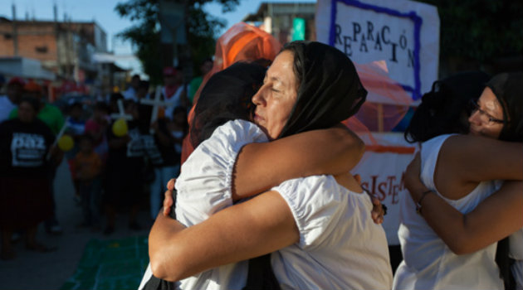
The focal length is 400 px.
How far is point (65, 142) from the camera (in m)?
5.223
